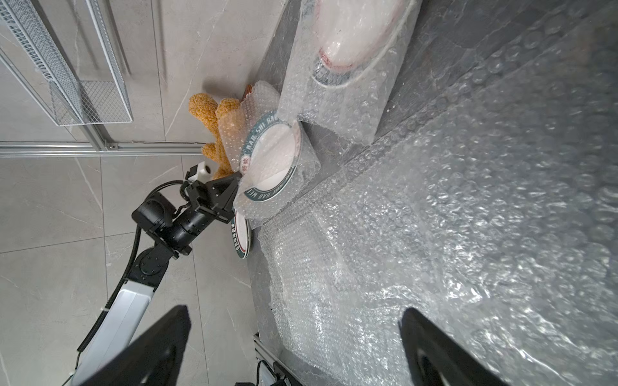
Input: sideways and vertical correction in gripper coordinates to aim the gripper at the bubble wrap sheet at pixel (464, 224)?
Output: Go 5.7 inches to the right and 0.8 inches down.
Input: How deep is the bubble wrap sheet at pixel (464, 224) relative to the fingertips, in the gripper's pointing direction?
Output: About 3.9 inches.
